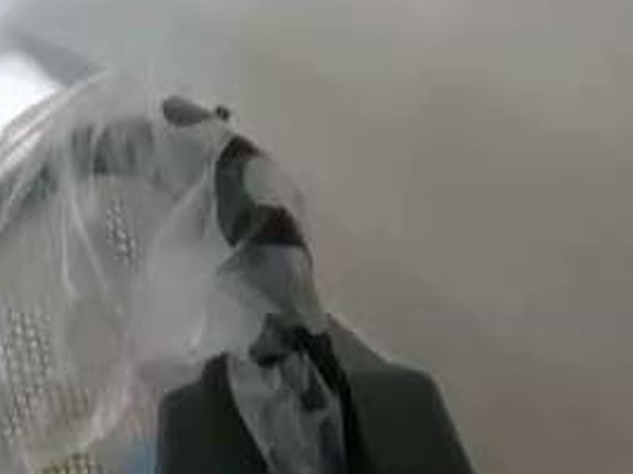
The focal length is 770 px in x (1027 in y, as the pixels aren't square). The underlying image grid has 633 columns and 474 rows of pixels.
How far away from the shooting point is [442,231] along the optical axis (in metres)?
0.40

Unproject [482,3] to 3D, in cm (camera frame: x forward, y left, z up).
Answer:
(38.1, -7.3, 7.9)

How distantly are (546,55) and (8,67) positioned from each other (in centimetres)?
24.9

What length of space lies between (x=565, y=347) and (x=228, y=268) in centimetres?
31.4

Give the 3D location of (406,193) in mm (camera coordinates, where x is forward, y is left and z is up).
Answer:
(396, -42, 15)

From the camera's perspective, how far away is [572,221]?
39.8 cm

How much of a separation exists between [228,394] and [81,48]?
305mm

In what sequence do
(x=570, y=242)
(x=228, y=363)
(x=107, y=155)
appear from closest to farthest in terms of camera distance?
(x=228, y=363) < (x=107, y=155) < (x=570, y=242)

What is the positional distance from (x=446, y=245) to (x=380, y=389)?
28.5 cm

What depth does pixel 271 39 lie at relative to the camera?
0.39m

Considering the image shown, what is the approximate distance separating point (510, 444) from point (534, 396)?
23 millimetres

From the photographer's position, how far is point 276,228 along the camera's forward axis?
0.13 metres

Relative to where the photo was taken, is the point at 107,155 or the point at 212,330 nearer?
the point at 212,330

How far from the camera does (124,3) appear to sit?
38.3 centimetres

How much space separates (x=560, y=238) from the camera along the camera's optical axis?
1.309 ft

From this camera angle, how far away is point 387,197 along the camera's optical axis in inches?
15.65

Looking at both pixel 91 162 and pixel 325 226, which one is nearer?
pixel 91 162

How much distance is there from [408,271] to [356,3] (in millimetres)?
102

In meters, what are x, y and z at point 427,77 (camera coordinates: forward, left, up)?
(0.387, -0.050, 0.056)

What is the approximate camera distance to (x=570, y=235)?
399mm

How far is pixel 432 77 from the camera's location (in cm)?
38.7

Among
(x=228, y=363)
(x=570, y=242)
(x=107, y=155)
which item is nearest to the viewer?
(x=228, y=363)

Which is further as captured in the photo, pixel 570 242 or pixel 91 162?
pixel 570 242
